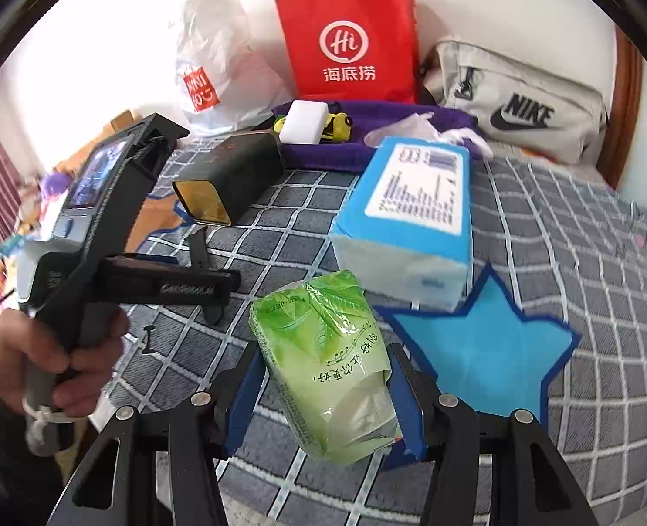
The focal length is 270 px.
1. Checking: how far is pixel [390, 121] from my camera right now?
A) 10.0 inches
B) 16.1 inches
B
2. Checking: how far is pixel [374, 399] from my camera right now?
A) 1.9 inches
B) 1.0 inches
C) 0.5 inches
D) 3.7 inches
D
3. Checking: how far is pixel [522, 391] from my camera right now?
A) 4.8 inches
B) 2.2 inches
A
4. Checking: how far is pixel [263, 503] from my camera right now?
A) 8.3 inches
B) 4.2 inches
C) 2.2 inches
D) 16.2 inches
B
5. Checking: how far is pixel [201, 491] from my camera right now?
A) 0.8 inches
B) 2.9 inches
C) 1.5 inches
C
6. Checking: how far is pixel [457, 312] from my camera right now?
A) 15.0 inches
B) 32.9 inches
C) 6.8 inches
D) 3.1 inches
C
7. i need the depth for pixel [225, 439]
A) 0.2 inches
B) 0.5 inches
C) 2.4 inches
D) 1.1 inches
C
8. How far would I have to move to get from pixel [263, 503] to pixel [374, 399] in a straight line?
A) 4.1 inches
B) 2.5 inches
A
